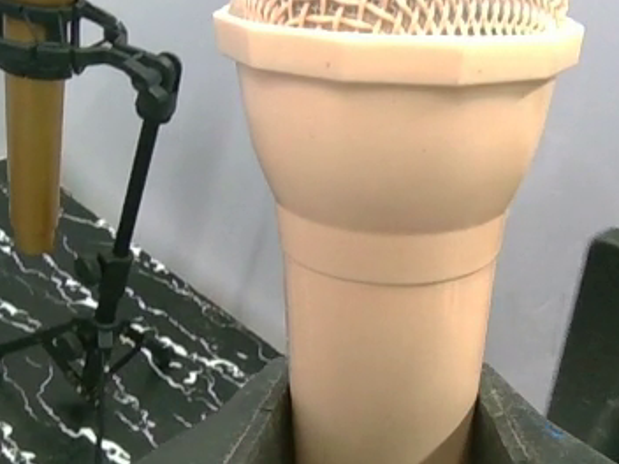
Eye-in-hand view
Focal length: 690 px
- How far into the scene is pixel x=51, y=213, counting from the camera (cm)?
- 51cm
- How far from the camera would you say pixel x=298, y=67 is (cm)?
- 8cm
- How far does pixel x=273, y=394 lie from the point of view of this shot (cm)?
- 12cm
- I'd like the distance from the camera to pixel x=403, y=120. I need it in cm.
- 8cm
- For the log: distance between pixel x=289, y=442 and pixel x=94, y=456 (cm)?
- 49cm
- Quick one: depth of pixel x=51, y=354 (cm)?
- 57cm
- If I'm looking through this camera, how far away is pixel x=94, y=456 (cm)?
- 55cm
